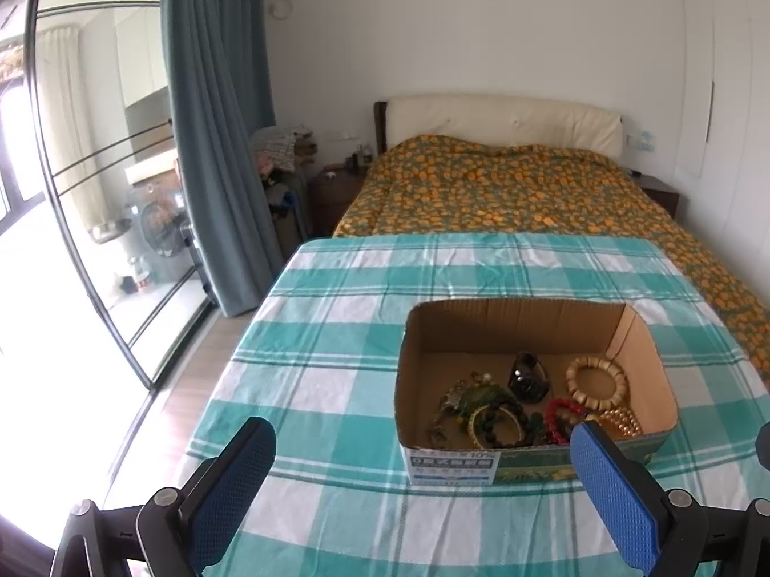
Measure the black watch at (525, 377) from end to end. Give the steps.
Real size ≈ 6.1 cm
Edge pixels: (514, 360), (540, 401)
Size in pixels = √((540 - 514)² + (401 - 360)²) = 49 px
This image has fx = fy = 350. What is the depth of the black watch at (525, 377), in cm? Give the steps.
Distance = focal length × real size / size in pixels = 350 × 6.1 / 49 = 43.6 cm
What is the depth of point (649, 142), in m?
2.083
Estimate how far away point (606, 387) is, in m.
0.419
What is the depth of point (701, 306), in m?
0.540
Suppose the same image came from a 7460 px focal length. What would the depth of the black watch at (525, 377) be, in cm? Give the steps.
Distance = focal length × real size / size in pixels = 7460 × 6.1 / 49 = 928.7 cm
